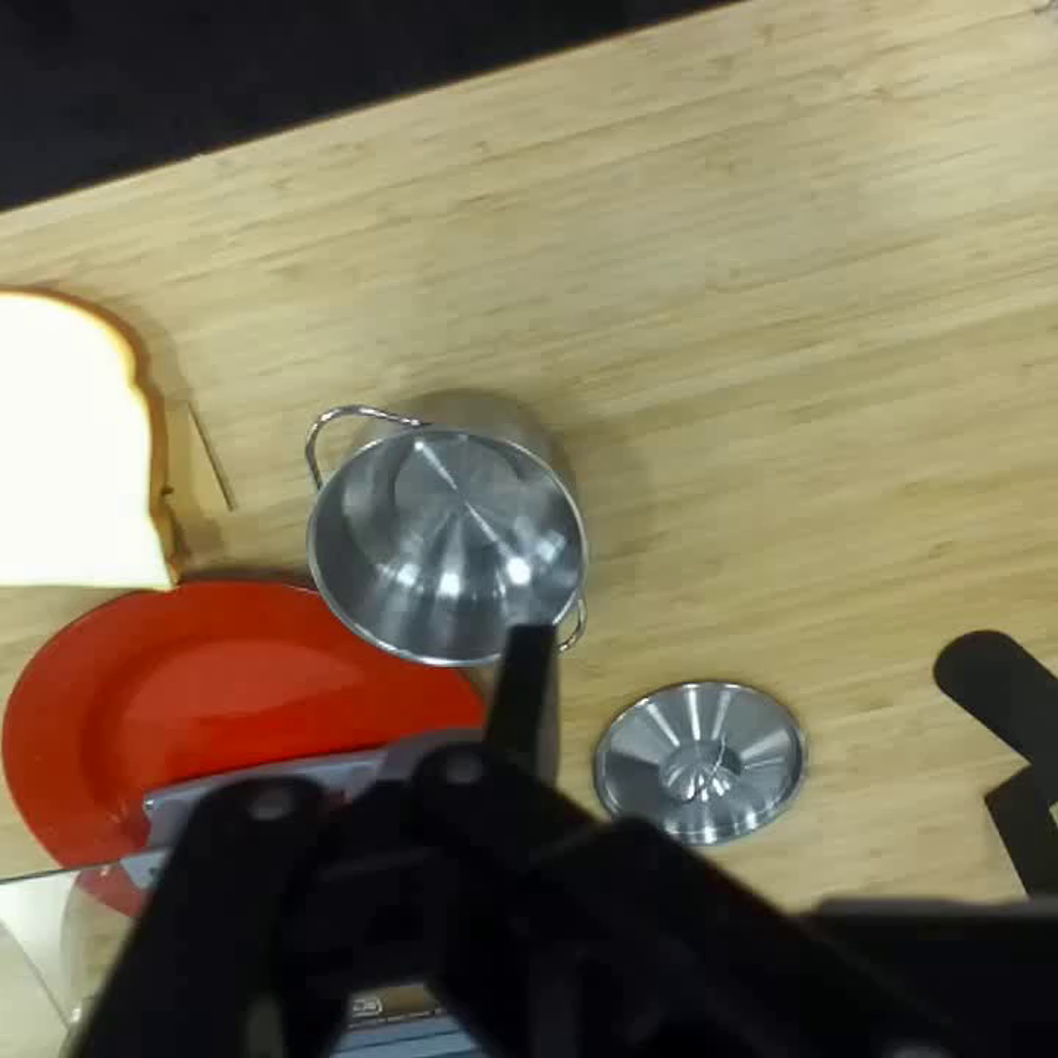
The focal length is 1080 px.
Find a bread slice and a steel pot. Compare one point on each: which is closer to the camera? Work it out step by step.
Bread slice: at (15, 391), depth ~ 46.2 cm
Steel pot: at (445, 534), depth ~ 52.8 cm
Compare the depths: 46.2 < 52.8
Answer: bread slice
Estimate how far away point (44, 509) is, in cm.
48.5
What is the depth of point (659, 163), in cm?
45.3
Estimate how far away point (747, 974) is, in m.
0.079
